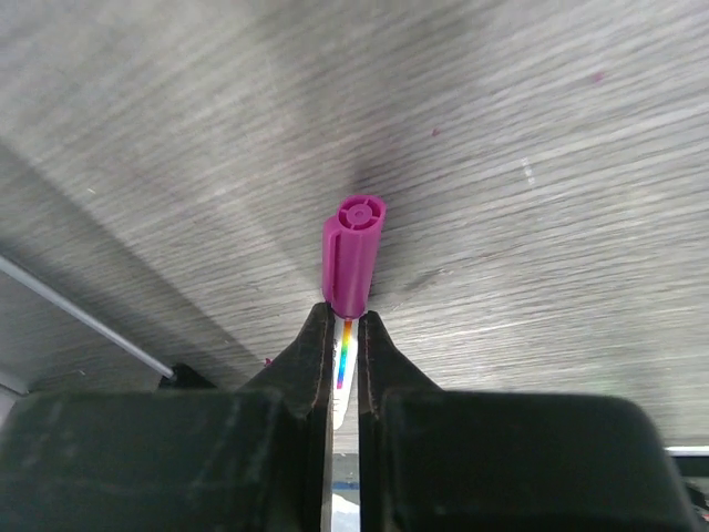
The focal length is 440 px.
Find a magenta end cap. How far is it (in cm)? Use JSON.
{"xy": [352, 232], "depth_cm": 10.4}
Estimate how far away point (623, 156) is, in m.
0.099
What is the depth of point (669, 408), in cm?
18.0
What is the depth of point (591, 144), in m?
0.098
